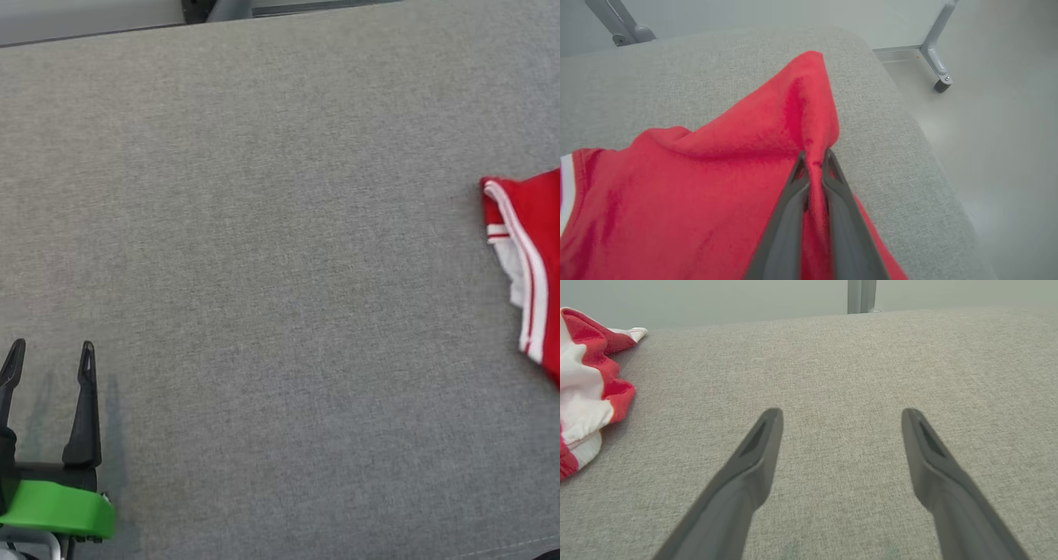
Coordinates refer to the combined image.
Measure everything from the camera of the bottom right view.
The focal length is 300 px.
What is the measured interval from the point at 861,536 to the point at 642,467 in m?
0.136

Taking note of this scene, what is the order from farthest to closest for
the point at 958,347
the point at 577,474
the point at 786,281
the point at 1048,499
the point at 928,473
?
the point at 786,281
the point at 958,347
the point at 577,474
the point at 1048,499
the point at 928,473

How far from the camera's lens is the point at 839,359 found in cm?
26.4

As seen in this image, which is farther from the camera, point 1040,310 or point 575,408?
point 1040,310

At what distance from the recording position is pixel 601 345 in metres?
0.232

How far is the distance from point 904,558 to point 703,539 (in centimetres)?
10.8

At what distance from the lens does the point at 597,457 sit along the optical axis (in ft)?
0.646

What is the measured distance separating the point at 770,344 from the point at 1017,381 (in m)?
0.223

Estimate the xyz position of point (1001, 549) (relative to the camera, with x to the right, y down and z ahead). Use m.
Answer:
(0.040, 0.027, 0.061)

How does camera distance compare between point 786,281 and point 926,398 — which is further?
point 786,281

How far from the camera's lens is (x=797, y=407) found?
0.220 m

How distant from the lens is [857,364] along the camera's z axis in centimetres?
25.8

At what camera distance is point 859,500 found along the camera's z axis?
164mm

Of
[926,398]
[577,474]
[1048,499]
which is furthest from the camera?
[926,398]

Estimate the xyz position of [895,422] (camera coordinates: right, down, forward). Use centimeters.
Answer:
(5.9, 0.2, 20.3)

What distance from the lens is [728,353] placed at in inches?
11.20

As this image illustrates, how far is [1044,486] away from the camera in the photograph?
161 mm

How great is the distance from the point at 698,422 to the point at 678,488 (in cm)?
5.3

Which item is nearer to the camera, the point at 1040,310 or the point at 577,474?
the point at 577,474

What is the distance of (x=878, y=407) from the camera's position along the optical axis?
8.46 inches

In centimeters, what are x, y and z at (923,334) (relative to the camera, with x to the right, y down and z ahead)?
(11.9, -8.9, 29.6)

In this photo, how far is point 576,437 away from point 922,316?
331 mm

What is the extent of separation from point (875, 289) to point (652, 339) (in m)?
0.423
